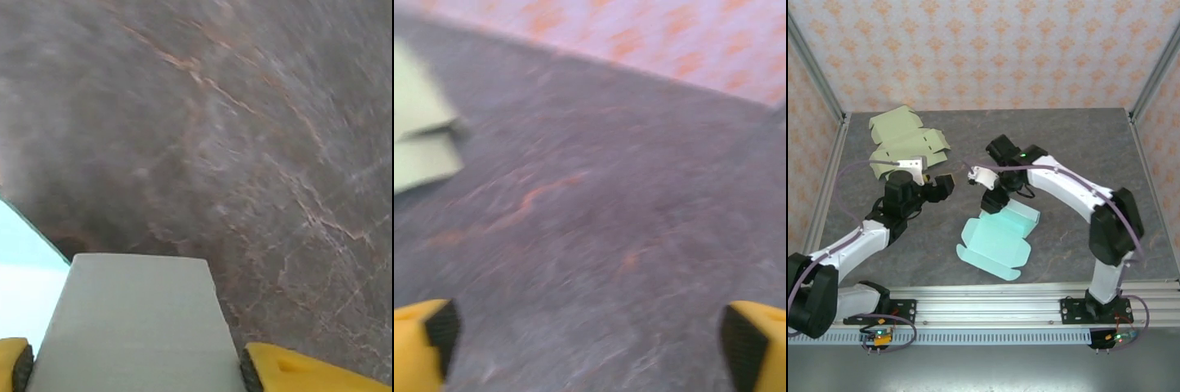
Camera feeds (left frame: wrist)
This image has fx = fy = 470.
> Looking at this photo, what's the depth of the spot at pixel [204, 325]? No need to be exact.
104 mm from the camera.
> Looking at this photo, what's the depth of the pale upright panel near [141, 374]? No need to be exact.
81 mm from the camera.
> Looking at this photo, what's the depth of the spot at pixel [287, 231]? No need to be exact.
212 mm from the camera.
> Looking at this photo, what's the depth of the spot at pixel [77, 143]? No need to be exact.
214 mm from the camera.
